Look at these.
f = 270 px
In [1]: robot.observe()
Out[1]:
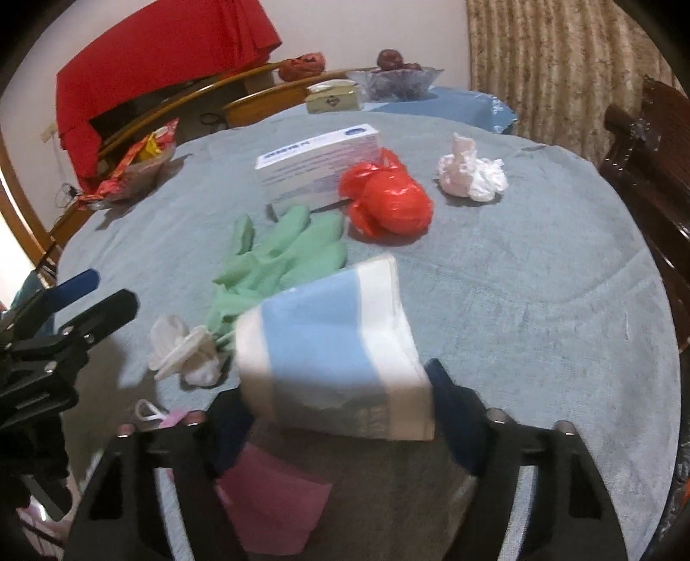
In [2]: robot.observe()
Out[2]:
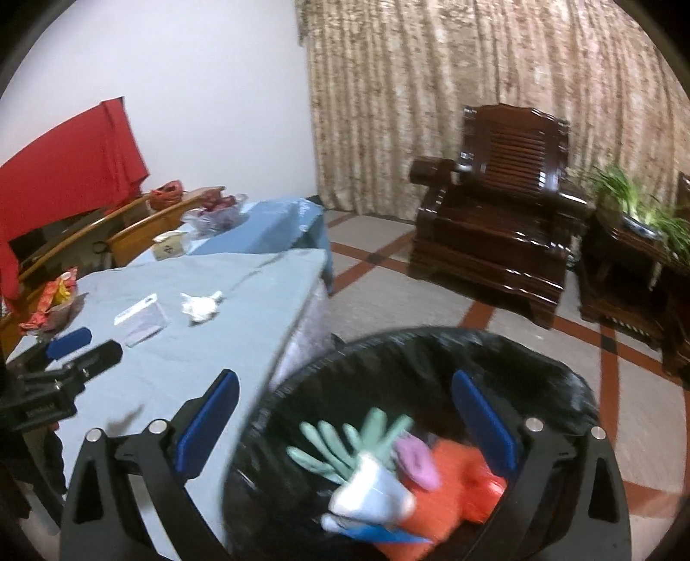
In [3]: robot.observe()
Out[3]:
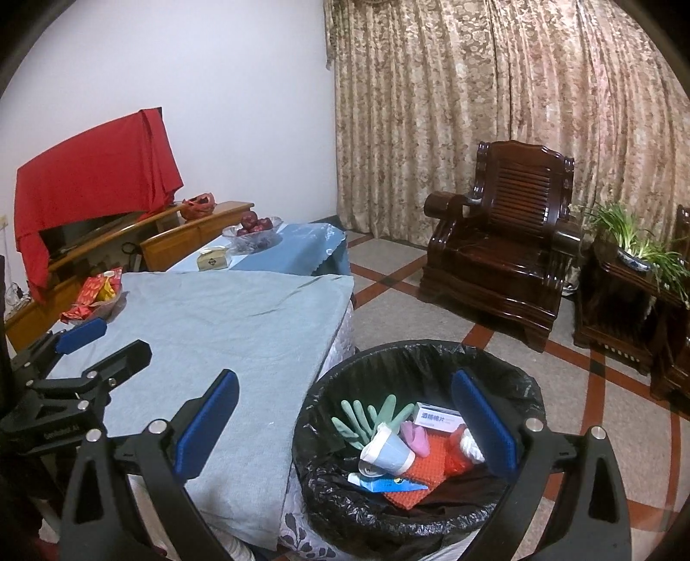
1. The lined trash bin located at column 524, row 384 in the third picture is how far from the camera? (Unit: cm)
30.7 cm
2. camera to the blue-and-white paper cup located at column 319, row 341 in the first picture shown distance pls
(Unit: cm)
10.1 cm
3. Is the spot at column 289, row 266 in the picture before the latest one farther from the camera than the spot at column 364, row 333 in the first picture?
yes
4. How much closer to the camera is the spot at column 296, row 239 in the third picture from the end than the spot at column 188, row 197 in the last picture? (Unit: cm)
148.8 cm
